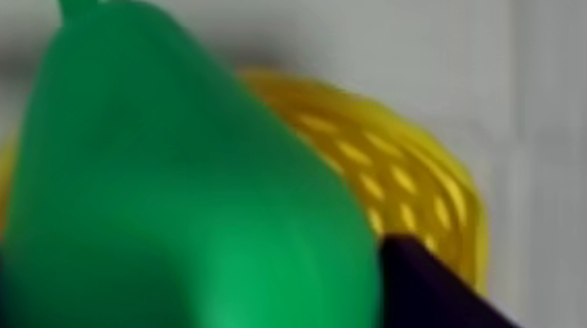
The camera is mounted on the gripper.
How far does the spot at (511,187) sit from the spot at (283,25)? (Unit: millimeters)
144 millimeters
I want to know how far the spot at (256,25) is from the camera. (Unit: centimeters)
38.0 centimeters
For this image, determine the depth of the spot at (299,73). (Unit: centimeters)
38.4 centimeters
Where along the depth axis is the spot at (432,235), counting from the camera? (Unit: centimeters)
32.2 centimeters
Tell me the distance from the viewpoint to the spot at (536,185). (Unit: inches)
16.3 inches
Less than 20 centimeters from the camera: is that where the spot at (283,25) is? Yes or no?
No
